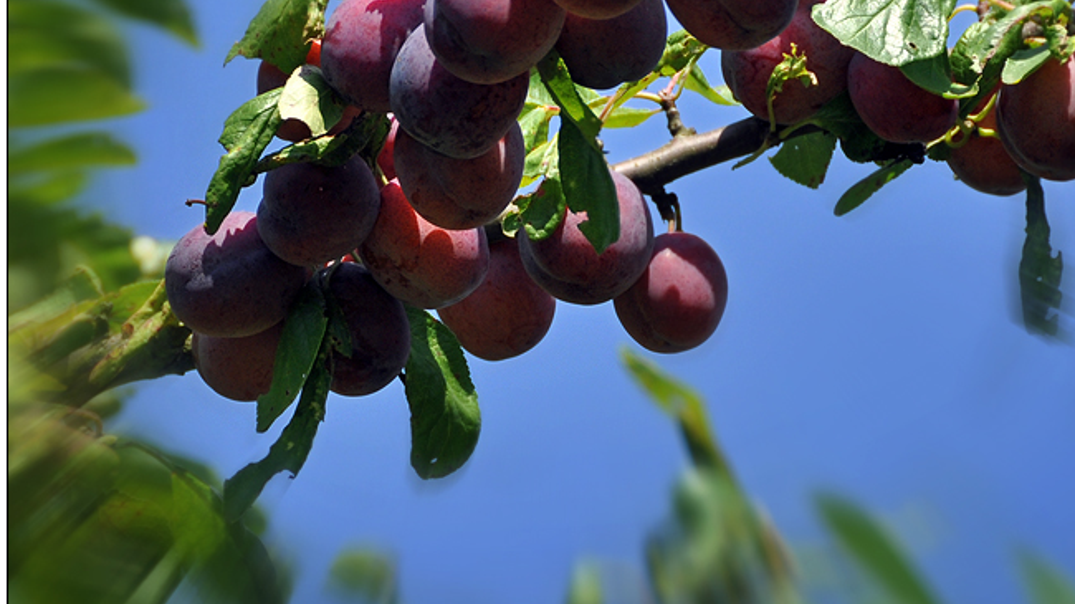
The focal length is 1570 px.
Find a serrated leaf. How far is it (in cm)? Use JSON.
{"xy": [439, 399], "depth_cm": 50.0}
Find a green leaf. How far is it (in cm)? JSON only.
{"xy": [285, 442], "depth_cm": 44.9}
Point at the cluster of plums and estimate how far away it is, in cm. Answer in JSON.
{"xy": [596, 42], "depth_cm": 42.7}
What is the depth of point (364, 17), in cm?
44.1
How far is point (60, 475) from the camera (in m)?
0.433
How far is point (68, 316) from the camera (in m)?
0.480
